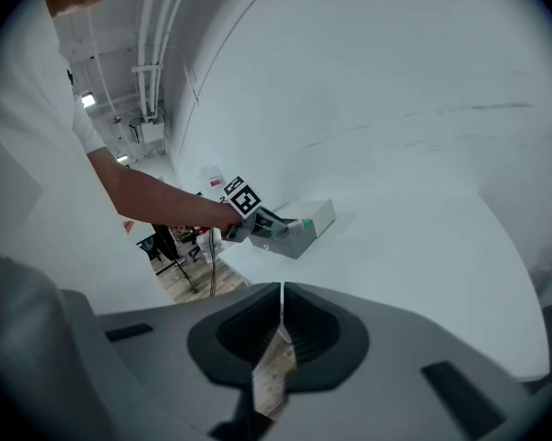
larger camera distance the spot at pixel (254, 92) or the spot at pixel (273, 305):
The spot at pixel (254, 92).
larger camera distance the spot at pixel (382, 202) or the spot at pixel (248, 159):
The spot at pixel (248, 159).
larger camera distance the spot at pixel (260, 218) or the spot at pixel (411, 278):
The spot at pixel (260, 218).
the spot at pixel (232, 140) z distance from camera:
45.6 in.
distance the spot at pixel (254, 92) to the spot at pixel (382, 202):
38.7 in.
